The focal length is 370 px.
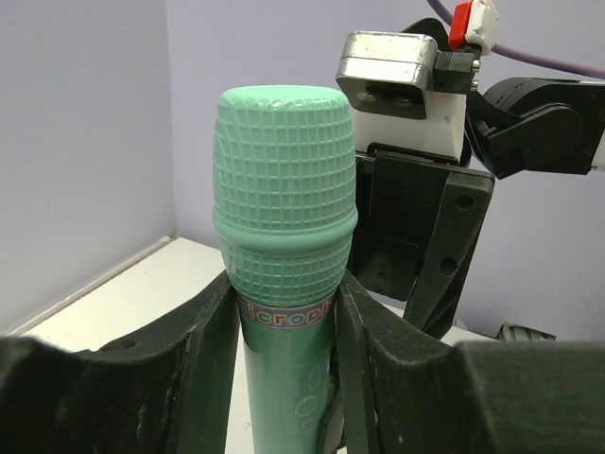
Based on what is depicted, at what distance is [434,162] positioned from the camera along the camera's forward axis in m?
0.198

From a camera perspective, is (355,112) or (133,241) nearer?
(355,112)

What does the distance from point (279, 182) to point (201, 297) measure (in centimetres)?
4.3

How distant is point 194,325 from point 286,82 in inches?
25.47

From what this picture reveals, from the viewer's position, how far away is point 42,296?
59.5cm

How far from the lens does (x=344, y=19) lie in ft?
1.942

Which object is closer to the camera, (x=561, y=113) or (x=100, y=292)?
(x=561, y=113)

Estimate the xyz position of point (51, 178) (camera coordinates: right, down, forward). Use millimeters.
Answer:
(-386, -81, 558)

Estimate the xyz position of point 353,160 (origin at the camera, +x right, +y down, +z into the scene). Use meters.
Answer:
(0.014, -0.021, 0.110)

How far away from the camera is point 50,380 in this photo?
0.041m

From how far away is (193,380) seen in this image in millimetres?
80

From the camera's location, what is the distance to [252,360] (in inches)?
5.48

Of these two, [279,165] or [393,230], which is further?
[393,230]

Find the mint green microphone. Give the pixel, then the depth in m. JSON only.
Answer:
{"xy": [283, 190], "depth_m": 0.099}

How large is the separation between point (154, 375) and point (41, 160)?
1.997 ft

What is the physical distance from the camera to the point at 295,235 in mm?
104

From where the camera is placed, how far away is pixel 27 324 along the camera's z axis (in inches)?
22.29

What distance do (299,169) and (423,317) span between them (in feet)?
0.408
